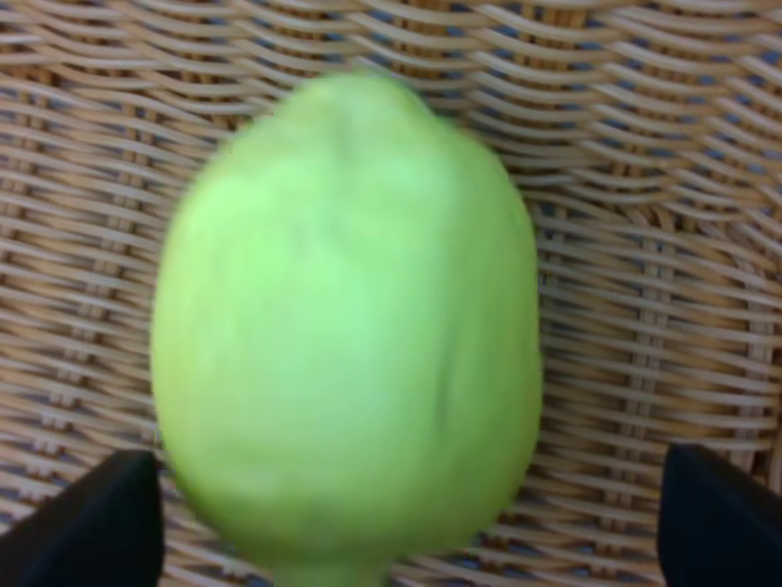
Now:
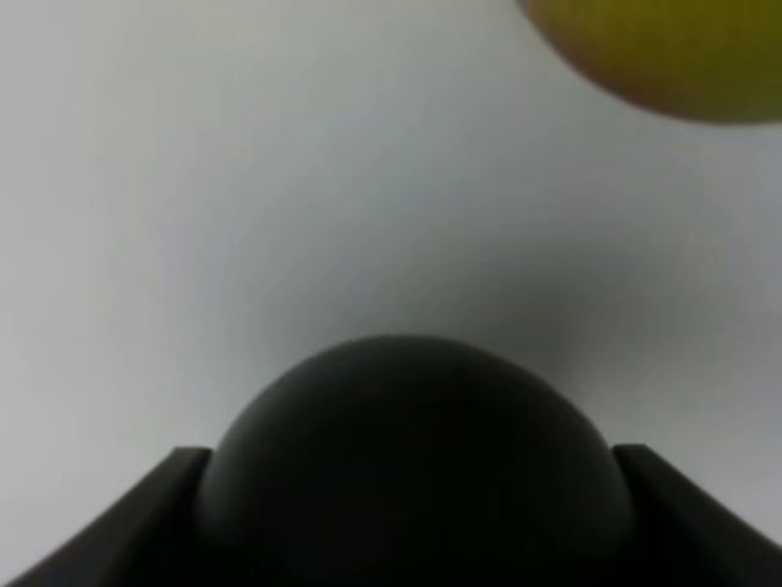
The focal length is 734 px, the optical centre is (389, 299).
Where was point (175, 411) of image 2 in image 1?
out of view
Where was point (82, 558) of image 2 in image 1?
on the gripper
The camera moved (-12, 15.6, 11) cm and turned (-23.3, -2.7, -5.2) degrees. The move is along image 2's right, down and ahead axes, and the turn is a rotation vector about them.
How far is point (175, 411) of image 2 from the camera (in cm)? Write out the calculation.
Same point in image 1: out of view, so can't triangulate
Depth: about 14.5 cm
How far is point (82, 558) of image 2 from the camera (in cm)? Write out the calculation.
Same point in image 1: it moves with the camera, so can't triangulate
Depth: about 8.2 cm
